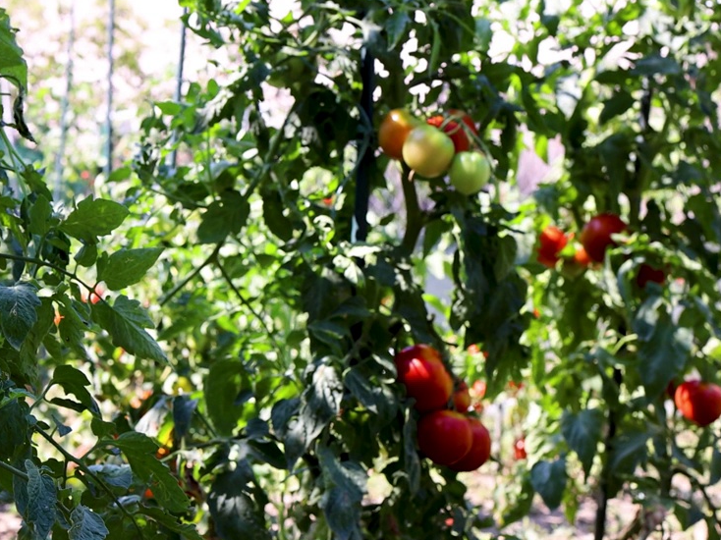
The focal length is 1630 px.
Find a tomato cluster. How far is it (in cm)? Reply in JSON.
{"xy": [436, 415], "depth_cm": 193.0}
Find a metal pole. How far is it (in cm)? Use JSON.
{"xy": [360, 188], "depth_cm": 199.7}
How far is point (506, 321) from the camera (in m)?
2.018
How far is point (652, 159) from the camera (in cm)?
232.6
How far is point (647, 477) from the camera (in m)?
2.334
